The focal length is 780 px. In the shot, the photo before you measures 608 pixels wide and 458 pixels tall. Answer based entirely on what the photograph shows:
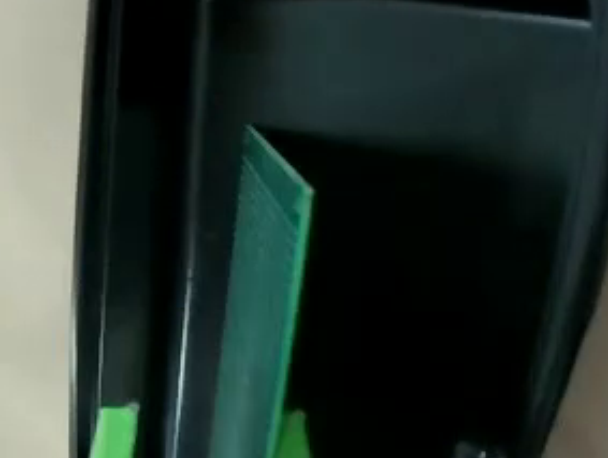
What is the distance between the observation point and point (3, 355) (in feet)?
1.040

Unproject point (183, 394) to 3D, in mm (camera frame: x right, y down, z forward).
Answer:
(-35, 50, 224)

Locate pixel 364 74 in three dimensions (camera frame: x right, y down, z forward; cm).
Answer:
(1.4, -3.5, 17.0)

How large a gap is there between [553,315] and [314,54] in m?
0.090

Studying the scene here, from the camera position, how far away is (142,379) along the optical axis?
0.217 metres

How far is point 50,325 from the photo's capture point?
0.926 feet

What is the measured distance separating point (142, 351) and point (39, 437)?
4.60 inches

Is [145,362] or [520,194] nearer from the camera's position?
[520,194]

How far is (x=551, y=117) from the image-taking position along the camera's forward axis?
0.461 ft

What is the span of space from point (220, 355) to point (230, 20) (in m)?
0.091

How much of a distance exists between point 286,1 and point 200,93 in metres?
0.038

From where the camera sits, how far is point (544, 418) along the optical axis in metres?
0.119

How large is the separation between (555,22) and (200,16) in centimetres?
10.0

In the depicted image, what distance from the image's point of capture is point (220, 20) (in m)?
0.197

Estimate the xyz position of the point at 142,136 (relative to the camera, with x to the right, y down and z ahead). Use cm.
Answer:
(-4.2, -2.5, 19.8)

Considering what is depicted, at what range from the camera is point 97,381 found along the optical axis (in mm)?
208

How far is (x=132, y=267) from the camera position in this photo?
0.206 meters

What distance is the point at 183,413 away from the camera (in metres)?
0.225
